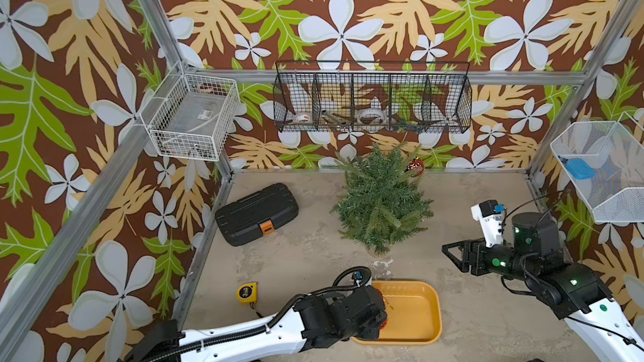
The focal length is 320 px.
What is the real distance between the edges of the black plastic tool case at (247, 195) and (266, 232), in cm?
15.0
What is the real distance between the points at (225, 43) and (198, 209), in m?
0.529
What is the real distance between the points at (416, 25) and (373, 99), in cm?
24.2
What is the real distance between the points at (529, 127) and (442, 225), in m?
0.465
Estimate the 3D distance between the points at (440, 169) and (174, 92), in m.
0.933
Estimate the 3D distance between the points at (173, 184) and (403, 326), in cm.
76.0
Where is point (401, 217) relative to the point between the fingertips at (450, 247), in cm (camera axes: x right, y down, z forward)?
-10.0, -6.4, 9.7
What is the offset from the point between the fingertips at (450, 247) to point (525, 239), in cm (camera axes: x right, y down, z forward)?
7.8, -3.7, -18.0
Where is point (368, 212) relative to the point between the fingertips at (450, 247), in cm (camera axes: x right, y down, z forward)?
-18.5, -7.6, 4.9
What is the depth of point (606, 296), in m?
0.476
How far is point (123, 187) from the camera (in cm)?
72.5
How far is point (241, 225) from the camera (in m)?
1.000
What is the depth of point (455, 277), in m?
0.957
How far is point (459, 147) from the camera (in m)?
1.195
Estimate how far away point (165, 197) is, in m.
0.886
